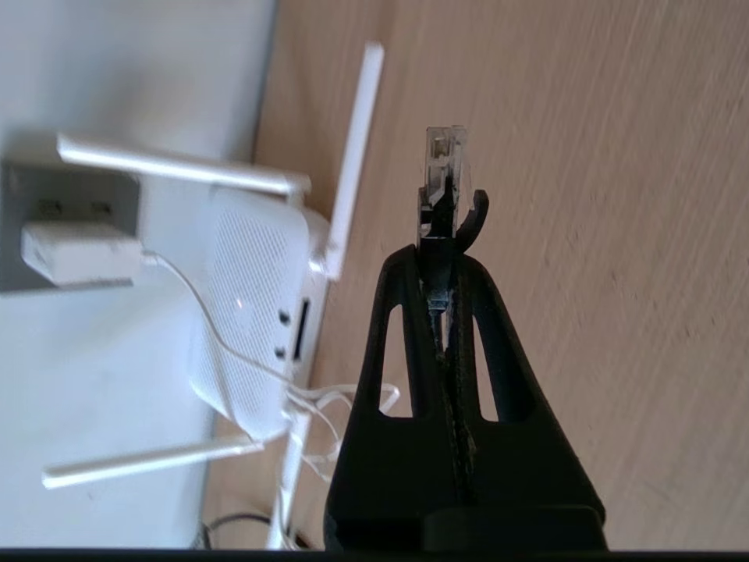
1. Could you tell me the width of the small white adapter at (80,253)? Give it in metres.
About 0.044 metres across.
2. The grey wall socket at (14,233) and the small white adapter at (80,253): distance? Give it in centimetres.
The distance is about 4.2 centimetres.
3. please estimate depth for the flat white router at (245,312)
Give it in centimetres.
42.2 centimetres from the camera.
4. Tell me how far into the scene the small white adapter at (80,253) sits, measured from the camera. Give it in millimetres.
Maybe 327 millimetres.
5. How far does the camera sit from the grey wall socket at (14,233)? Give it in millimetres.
325 millimetres from the camera.
